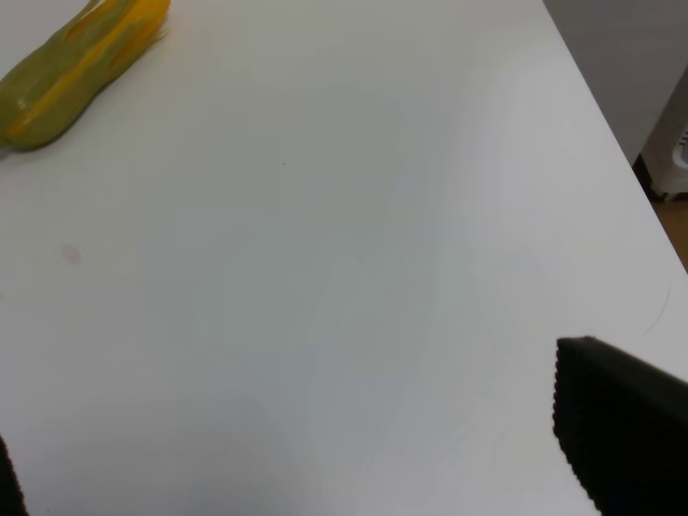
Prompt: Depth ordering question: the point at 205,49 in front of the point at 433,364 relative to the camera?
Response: no

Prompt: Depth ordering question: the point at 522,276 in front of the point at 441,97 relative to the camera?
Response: yes

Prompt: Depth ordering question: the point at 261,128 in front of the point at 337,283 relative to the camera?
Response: no

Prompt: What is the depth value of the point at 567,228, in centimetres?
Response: 37.7 cm

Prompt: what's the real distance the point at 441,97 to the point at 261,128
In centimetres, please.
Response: 12.4 cm

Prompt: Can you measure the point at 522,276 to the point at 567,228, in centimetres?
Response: 4.6 cm

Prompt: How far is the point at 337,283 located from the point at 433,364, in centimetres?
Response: 6.9 cm

